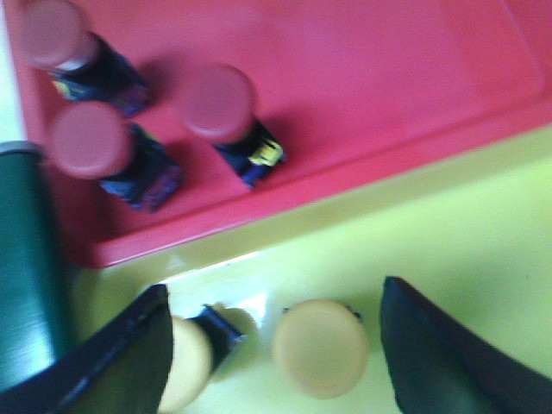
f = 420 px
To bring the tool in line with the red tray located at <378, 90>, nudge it right.
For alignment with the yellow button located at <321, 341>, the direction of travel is right.
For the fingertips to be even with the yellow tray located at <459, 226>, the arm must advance 12.7 centimeters.
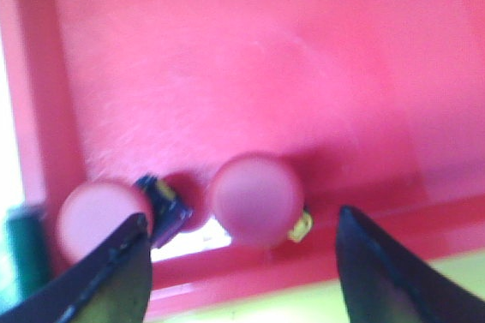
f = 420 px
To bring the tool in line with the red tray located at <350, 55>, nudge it right.
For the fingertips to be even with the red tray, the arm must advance 15.2 centimeters.
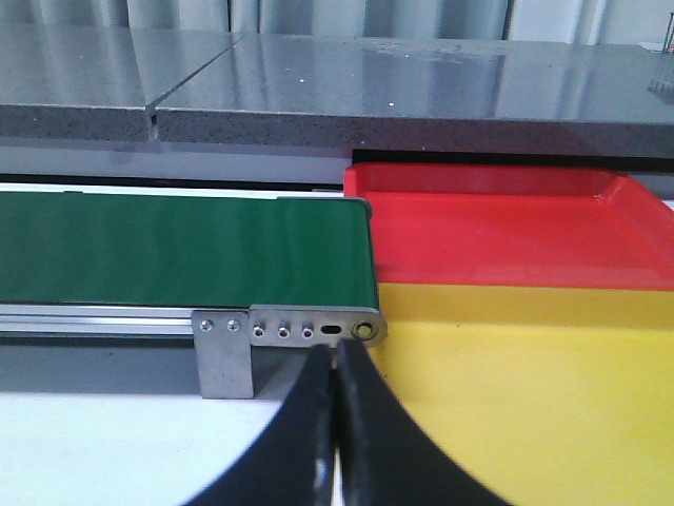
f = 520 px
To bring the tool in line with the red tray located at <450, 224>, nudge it right.
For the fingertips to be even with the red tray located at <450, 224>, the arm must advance 42.0 centimeters.
